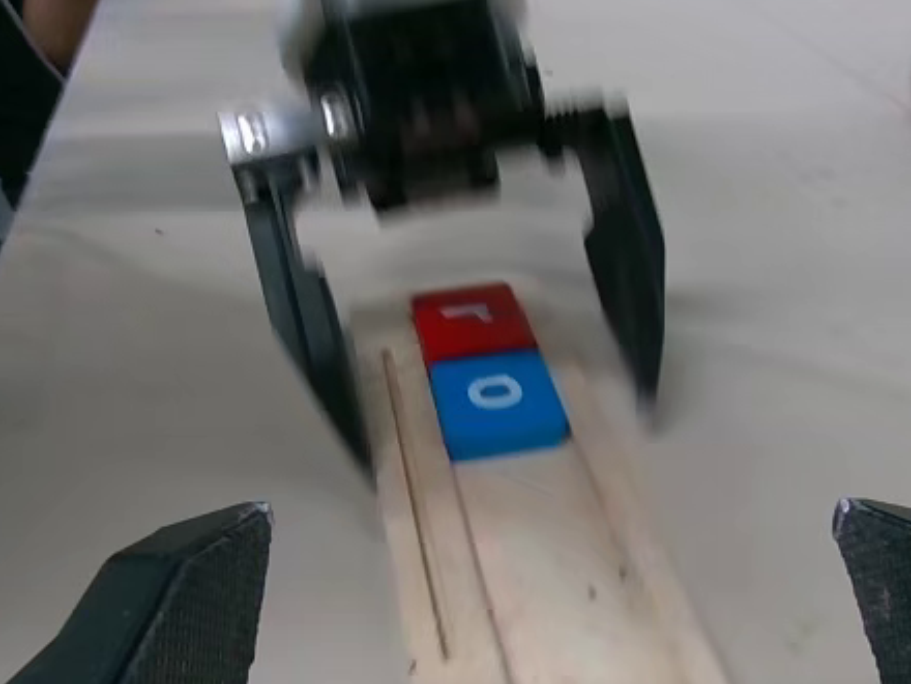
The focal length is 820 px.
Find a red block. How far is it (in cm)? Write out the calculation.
Location: (460, 320)
Edges: (418, 331), (522, 313)
Size in pixels = sqrt((522 - 418)^2 + (331 - 313)^2) = 106 px
Physical size: about 3.0 cm
Distance = focal length * physical size / size in pixels = 820 * 3.0 / 106 = 23.2 cm
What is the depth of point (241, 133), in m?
0.18
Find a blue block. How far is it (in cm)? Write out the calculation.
Location: (497, 403)
Edges: (440, 413), (558, 393)
Size in pixels = sqrt((558 - 440)^2 + (413 - 393)^2) = 120 px
Physical size: about 3.0 cm
Distance = focal length * physical size / size in pixels = 820 * 3.0 / 120 = 20.5 cm
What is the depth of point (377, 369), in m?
0.23
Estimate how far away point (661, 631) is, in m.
0.16
